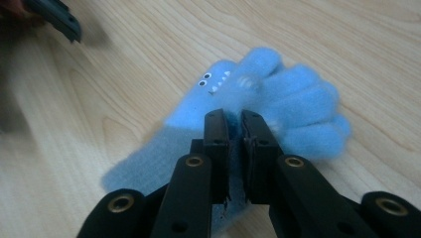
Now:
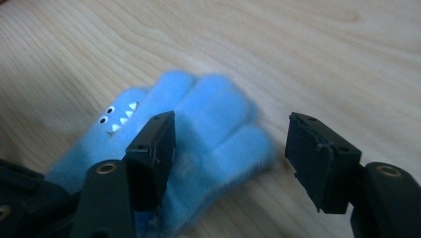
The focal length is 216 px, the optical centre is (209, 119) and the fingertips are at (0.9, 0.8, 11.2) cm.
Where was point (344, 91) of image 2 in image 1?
[408, 83]
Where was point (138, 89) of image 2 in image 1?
[228, 62]
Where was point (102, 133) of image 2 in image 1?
[204, 92]
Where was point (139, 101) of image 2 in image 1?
[231, 71]
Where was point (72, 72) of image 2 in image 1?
[156, 48]
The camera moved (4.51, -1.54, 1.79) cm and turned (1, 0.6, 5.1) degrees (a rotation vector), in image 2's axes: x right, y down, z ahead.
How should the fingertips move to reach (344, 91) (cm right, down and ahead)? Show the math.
Match in image 1: (408, 83)
Lens distortion: small
Without the rotation = (408, 83) rotated by (-1, -0.6, -5.1) degrees = (399, 70)
Shift in x = 399 - 344 = 55 px
Pixels from centre = 399 - 209 = 190 px
Depth = (focal length * move right - pixels from centre * move ahead) / shift = (216 * 4.51 - 190 * 1.79) / 55 = (974.16 - 340.1) / 55 = 634.06 / 55 = 11.5 cm
Right of the camera = (x - centre x) * depth / focal length = (344 - 209) * 11.5 / 216 = 7.2 cm
Down from the camera = (y - centre y) * depth / focal length = (91 - 119) * 11.5 / 216 = -1.5 cm
From the fingertips = (right, down, depth) - fingertips = (7.2, -1.5, 11.5) - (0.9, 0.8, 11.2) = (6.3, -2.3, 0.3) cm
Is that point where the fingertips would close? no
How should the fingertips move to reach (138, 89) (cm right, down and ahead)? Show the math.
Match in image 1: (228, 62)
Lens distortion: small
Without the rotation = (228, 62) rotated by (-1, -0.6, -5.1) degrees = (221, 65)
Shift in x = 221 - 138 = 83 px
Pixels from centre = 221 - 209 = 12 px
Depth = (focal length * move right - pixels from centre * move ahead) / shift = (216 * 4.51 - 12 * 1.79) / 83 = (974.16 - 21.48) / 83 = 952.68 / 83 = 11.5 cm
Right of the camera = (x - centre x) * depth / focal length = (138 - 209) * 11.5 / 216 = -3.8 cm
Down from the camera = (y - centre y) * depth / focal length = (89 - 119) * 11.5 / 216 = -1.6 cm
From the fingertips = (right, down, depth) - fingertips = (-3.8, -1.6, 11.5) - (0.9, 0.8, 11.2) = (-4.7, -2.4, 0.3) cm
Is that point where the fingertips would close? no
